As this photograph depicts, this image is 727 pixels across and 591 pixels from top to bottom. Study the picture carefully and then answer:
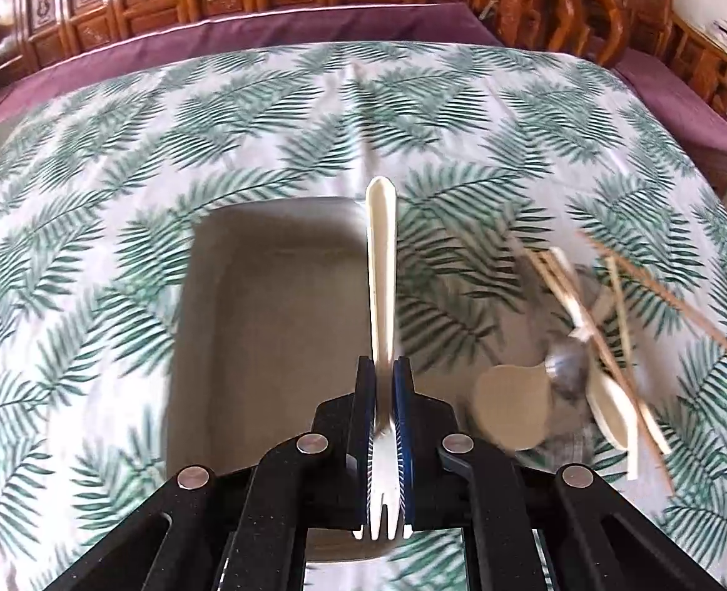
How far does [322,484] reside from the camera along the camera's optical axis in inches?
2.99

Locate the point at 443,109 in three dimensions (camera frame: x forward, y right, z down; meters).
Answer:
(0.393, 0.090, -0.210)

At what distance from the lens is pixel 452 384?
0.24 meters

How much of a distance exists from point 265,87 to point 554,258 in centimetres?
38.0

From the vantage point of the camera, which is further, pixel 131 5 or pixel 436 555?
pixel 131 5

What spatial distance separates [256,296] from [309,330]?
4.6 cm

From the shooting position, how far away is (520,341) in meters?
0.25

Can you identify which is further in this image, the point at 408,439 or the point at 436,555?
the point at 436,555

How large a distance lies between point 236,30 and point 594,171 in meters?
0.91

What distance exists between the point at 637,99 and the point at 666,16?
1.02 metres

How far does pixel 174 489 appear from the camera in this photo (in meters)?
0.07

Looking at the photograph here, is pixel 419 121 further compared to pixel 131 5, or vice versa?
pixel 131 5

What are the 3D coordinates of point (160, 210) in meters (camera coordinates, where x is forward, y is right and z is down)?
(0.308, -0.184, -0.074)

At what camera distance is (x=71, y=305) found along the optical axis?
0.26m

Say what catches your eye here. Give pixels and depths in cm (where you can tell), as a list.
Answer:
- grey tray (273, 310): 25.6 cm
- cream plastic fork (382, 285)
- leaf-print cloth (260, 129): 36.6 cm

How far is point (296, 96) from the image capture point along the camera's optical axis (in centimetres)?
40.1

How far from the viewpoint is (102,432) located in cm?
20.8

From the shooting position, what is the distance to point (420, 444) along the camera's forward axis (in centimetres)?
8.5
